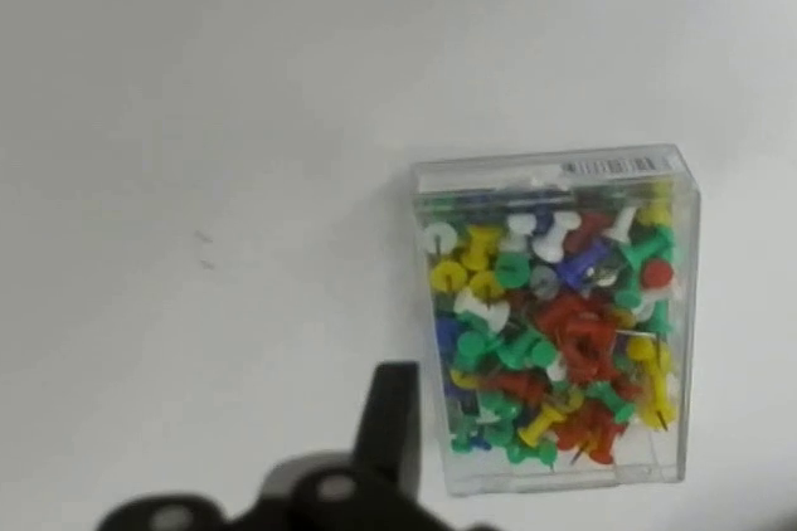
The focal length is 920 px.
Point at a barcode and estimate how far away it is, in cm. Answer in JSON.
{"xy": [610, 169], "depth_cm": 22.2}
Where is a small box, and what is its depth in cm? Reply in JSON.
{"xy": [559, 321], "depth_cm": 23.1}
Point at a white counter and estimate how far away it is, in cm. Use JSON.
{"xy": [57, 152], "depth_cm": 22.7}
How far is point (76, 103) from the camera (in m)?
0.220
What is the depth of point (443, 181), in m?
0.223
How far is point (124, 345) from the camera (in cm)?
25.8
